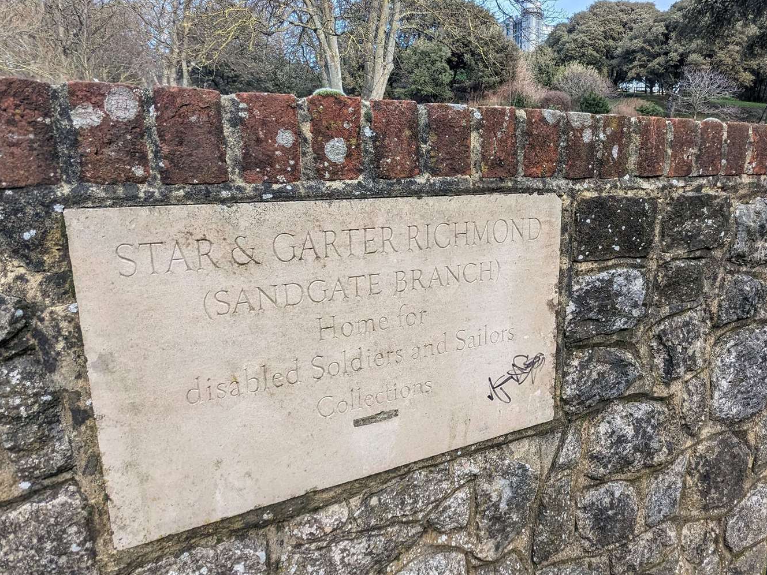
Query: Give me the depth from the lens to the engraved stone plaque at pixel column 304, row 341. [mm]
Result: 785
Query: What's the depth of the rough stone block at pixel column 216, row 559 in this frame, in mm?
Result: 789
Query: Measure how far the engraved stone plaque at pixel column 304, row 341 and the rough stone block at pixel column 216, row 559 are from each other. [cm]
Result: 28.0
